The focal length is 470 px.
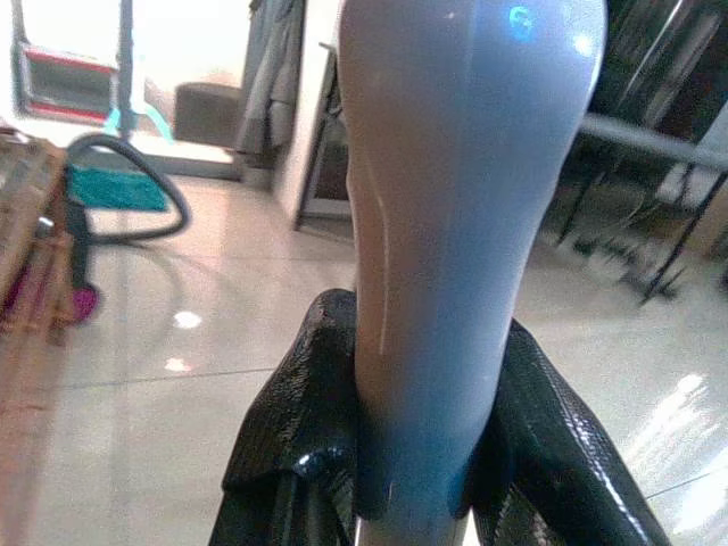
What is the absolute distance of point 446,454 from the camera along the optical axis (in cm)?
6.3

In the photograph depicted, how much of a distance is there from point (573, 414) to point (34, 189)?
32.42 inches

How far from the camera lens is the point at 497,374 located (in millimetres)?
62

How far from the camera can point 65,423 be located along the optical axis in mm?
817

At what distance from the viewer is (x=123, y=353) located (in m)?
0.98

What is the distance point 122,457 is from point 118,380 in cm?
17.8

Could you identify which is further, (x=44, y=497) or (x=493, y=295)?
(x=44, y=497)

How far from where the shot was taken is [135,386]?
0.92m

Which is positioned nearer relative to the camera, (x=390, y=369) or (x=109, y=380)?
(x=390, y=369)

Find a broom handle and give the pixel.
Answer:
(455,171)

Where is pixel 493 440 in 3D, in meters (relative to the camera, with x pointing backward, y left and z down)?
(-0.064, -0.017, 0.023)

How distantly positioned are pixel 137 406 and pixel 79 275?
31.7 centimetres

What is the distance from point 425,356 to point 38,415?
0.98m

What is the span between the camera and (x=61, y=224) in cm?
87.2

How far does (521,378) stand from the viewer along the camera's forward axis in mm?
65

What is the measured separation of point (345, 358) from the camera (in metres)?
0.07

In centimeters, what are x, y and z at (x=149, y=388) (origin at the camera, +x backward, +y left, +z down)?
(-91.7, 42.8, 22.6)

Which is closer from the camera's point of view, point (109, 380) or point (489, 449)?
point (489, 449)
